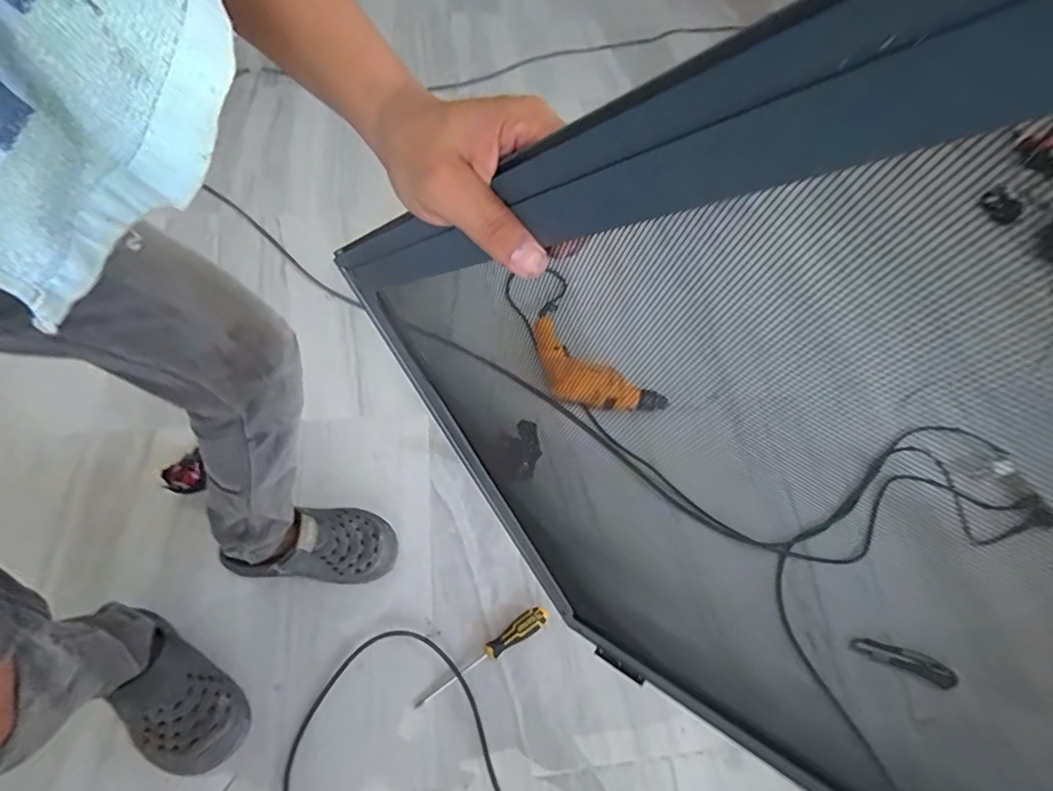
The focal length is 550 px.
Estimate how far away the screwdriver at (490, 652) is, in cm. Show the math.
Opposite edges: (415, 705), (548, 616)
Actual size parallel to the image plane: about 24.1 cm
Size in pixels = sqrt((548 - 415)^2 + (705 - 616)^2) = 160 px
Distance from the camera = focal length * actual size / size in pixels = 550 * 24.1 / 160 = 82.8 cm
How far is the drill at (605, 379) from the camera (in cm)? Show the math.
Opposite edges: (541, 310), (664, 408)
Actual size parallel to the image plane: about 31.8 cm
Size in pixels = sqrt((664 - 541)^2 + (408 - 310)^2) = 157 px
Distance from the camera = focal length * actual size / size in pixels = 550 * 31.8 / 157 = 111.4 cm
